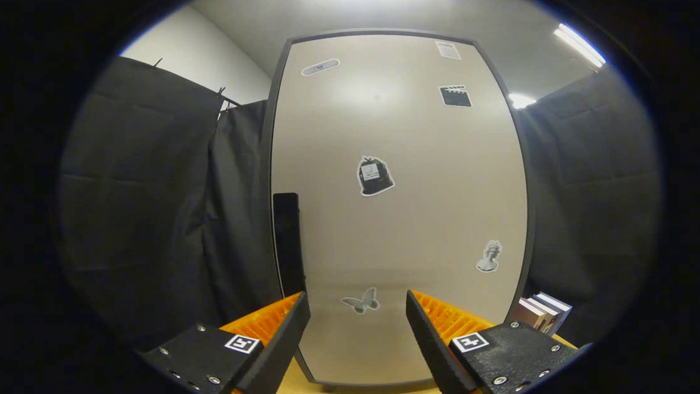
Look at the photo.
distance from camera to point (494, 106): 0.22 m
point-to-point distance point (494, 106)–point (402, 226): 0.25 m
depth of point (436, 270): 0.22 m
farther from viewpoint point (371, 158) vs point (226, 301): Point (226, 301)
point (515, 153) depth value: 0.21 m
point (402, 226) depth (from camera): 0.23 m
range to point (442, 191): 0.23 m
